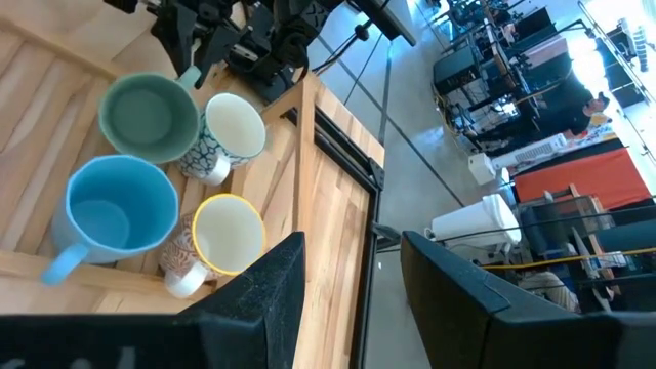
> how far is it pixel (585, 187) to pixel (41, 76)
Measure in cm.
Roughly 540.3cm.
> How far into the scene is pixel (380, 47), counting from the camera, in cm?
Pixel (380, 47) sits about 385.2cm away.
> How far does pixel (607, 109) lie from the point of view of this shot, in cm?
About 454.0cm from the camera.
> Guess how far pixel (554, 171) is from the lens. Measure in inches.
I'd estimate 181.2in.
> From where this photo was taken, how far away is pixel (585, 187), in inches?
That's 168.9in.
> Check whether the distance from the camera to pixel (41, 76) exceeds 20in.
No
